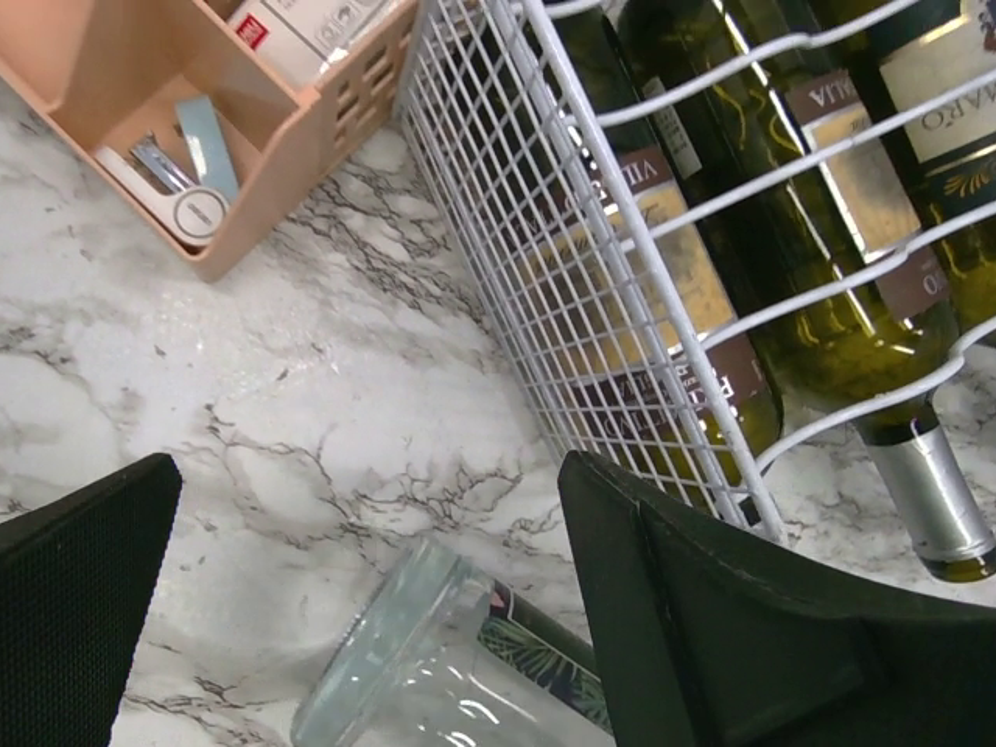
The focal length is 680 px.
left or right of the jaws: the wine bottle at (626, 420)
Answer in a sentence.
To grasp the wine bottle at (626, 420), the jaws have to slide right.

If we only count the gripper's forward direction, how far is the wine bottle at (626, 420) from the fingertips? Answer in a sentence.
Measured along the approach axis, the fingertips are short of the wine bottle at (626, 420) by 5.3 cm.

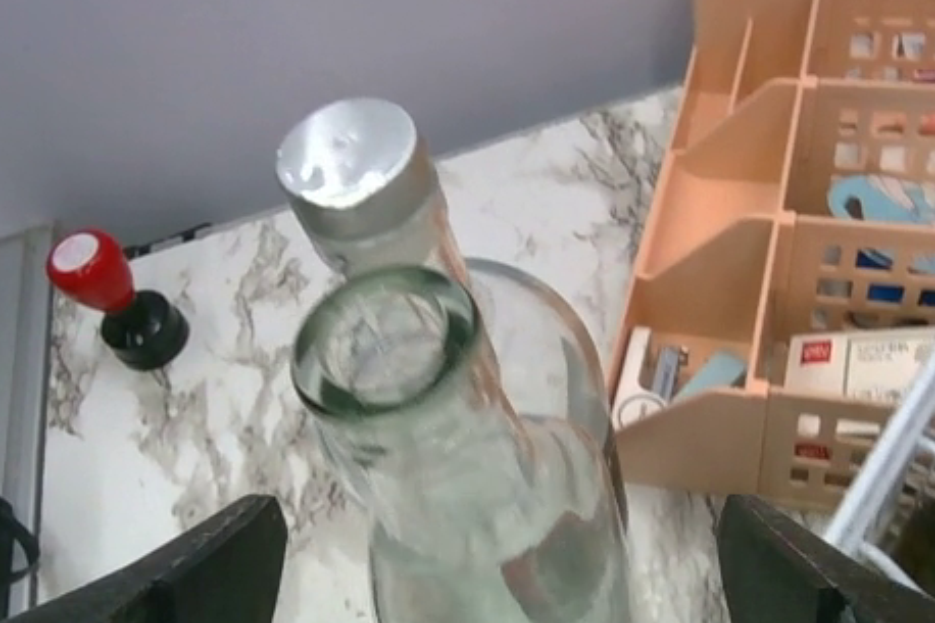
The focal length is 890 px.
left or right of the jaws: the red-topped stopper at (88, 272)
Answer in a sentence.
To grasp the red-topped stopper at (88, 272), the jaws have to slide left.

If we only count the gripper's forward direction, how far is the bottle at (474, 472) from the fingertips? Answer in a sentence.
Measured along the approach axis, the fingertips are short of the bottle at (474, 472) by 0.6 cm.

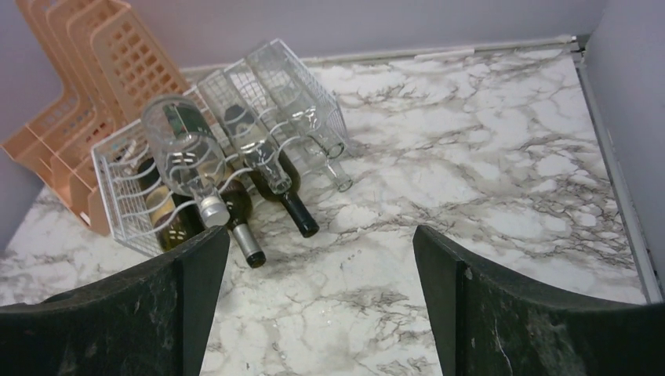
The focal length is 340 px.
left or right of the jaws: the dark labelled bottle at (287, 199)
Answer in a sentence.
To grasp the dark labelled bottle at (287, 199), the jaws have to slide left.

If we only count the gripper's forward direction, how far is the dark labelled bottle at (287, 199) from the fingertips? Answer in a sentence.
Measured along the approach axis, the fingertips are short of the dark labelled bottle at (287, 199) by 25.8 cm.

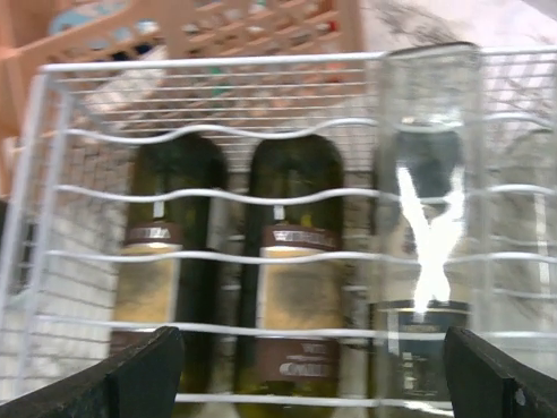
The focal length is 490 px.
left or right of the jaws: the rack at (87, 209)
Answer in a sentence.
To grasp the rack at (87, 209), the jaws have to slide left.

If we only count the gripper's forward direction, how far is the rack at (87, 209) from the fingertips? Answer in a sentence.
Measured along the approach axis, the fingertips are short of the rack at (87, 209) by 24.4 cm.

